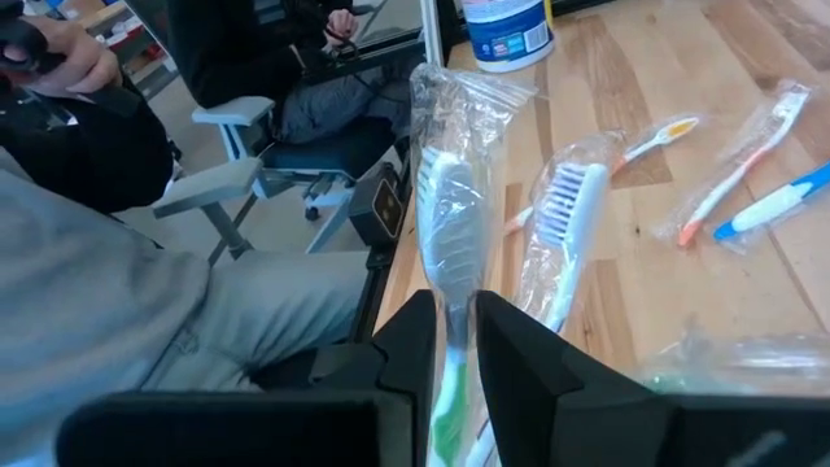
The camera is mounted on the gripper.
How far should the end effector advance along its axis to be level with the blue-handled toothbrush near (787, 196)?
0.177 m
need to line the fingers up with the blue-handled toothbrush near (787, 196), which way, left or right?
Right
